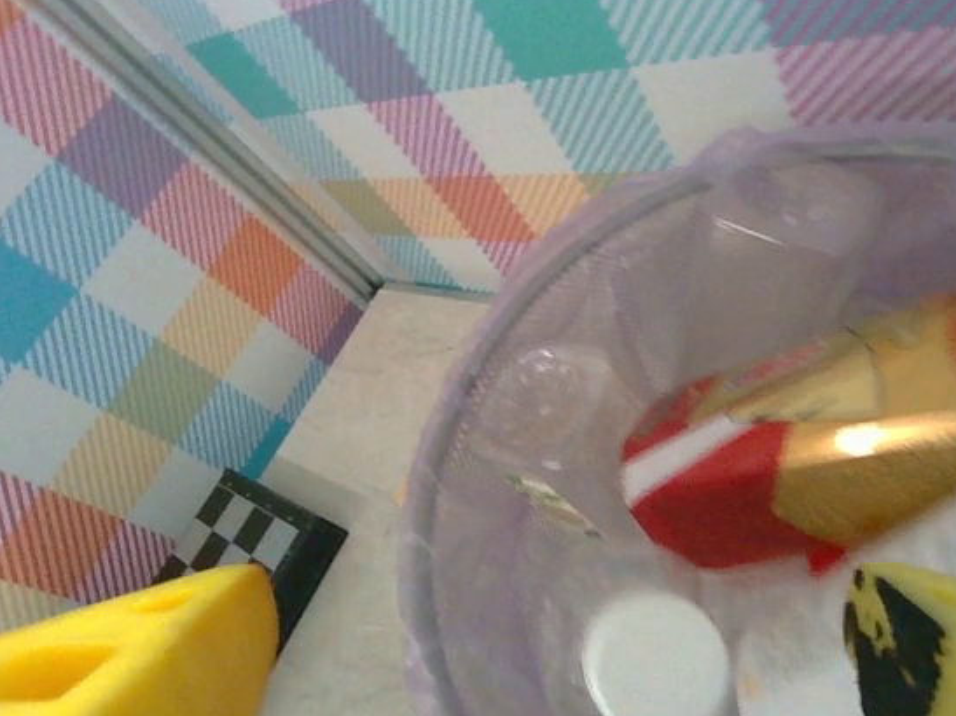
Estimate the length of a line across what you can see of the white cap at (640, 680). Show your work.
True span ≈ 3.2 cm
Opposite edges: (597, 709), (715, 631)
Span in pixels = √((715 - 597)² + (709 - 631)²) = 141 px
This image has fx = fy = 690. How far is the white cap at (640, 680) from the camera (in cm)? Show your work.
Distance = focal length · true span / span in pixels = 690 · 3.2 / 141 = 15.7 cm
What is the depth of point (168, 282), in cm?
72.2
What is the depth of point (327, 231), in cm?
83.1
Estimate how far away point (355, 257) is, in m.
0.866
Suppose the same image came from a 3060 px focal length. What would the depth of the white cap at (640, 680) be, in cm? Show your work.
Distance = focal length · true span / span in pixels = 3060 · 3.2 / 141 = 69.4 cm
